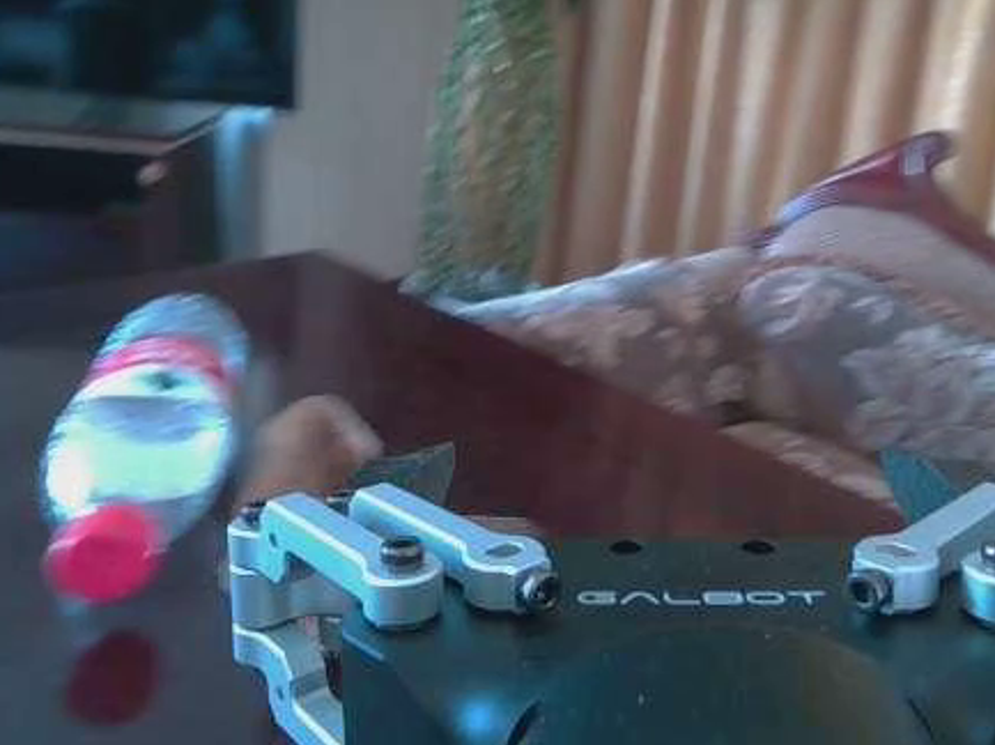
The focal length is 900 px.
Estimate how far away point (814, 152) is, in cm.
238.8
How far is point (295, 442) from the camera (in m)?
0.343
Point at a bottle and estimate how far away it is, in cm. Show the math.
Pixel: (132, 442)
Edge pixels: (67, 404), (218, 497)
Apparent size = sqrt((218 - 67)^2 + (497 - 404)^2) = 177 px
True size ≈ 7.4 cm
Distance from the camera = focal length * true size / apparent size = 900 * 7.4 / 177 = 37.6 cm
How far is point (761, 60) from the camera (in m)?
2.430
